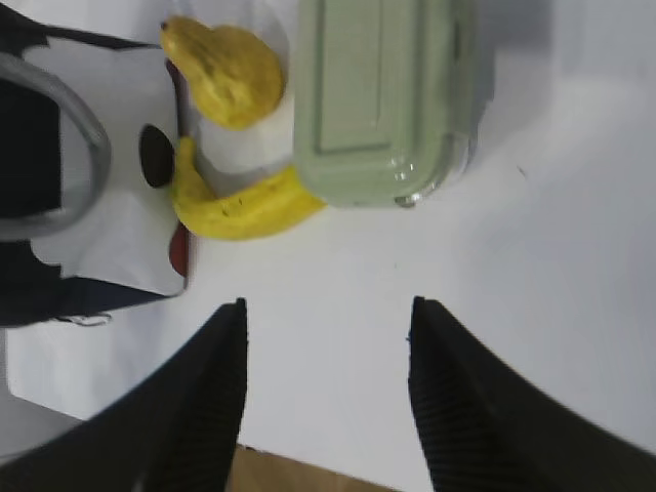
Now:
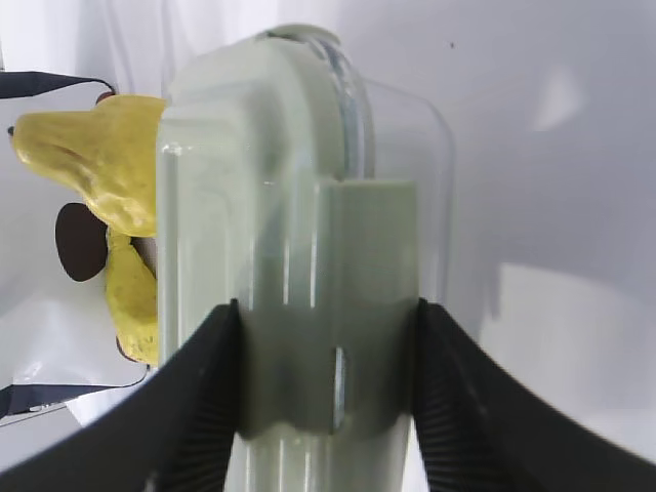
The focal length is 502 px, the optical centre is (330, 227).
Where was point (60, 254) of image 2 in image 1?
[142, 164]
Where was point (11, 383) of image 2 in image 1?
[76, 274]
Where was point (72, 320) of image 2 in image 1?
[141, 218]
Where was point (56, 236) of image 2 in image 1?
[139, 151]
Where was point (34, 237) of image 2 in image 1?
[125, 143]
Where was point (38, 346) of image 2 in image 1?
[109, 239]
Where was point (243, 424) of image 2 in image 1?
on the gripper
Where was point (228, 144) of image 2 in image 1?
out of view
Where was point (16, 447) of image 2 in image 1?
out of view
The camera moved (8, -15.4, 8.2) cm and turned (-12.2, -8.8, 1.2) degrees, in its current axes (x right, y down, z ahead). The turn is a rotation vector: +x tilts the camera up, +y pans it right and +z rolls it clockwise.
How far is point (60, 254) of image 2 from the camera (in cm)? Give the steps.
Match in image 1: (142, 164)
Lens distortion: small
Without the rotation = (142, 164) rotated by (12.2, 8.8, -1.2) degrees = (217, 59)
Shift in y = 59 - 254 = -195 px
Pixels from centre = 59 - 227 = -168 px
Depth = (focal length × move down - pixels from centre × move ahead) / shift = (502 × (-15.4) - (-168) × 8.2) / (-195) = (-7730.8 - (-1377.6)) / (-195) = -6353.2 / (-195) = 32.6 cm
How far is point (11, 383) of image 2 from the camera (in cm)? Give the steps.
Match in image 1: (76, 274)
Lens distortion: small
Without the rotation = (76, 274) rotated by (12.2, 8.8, -1.2) degrees = (166, 171)
Shift in y = 171 - 383 = -212 px
Pixels from centre = 171 - 227 = -56 px
Depth = (focal length × move down - pixels from centre × move ahead) / shift = (502 × (-15.4) - (-56) × 8.2) / (-212) = (-7730.8 - (-459.2)) / (-212) = -7271.6 / (-212) = 34.3 cm
